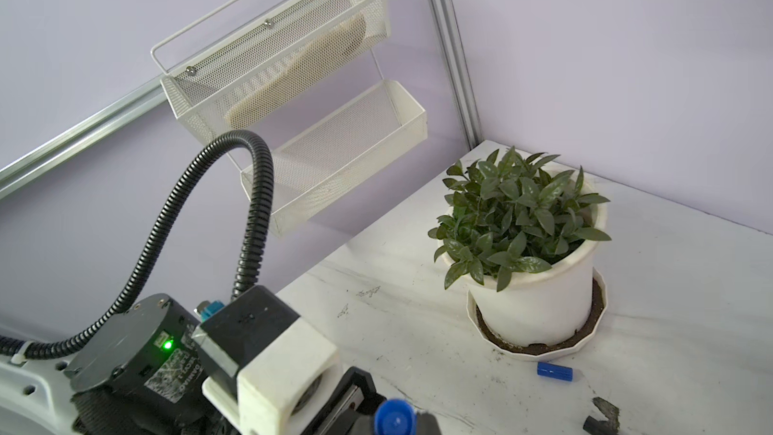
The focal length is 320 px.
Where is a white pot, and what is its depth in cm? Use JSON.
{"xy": [539, 308], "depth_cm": 32.5}
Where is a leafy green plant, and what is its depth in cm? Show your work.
Location: (520, 220)
Edge pixels: (442, 242), (583, 179)
Span in the image = √((583 − 442)² + (242 − 179)²) = 154 px
Actual span ≈ 13.9 cm
Distance = focal length × actual span / span in the image = 320 × 13.9 / 154 = 28.9 cm
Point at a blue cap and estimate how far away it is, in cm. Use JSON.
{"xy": [395, 416], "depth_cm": 8.8}
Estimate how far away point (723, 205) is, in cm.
38.9
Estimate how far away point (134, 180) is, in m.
0.554
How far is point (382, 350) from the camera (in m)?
0.481
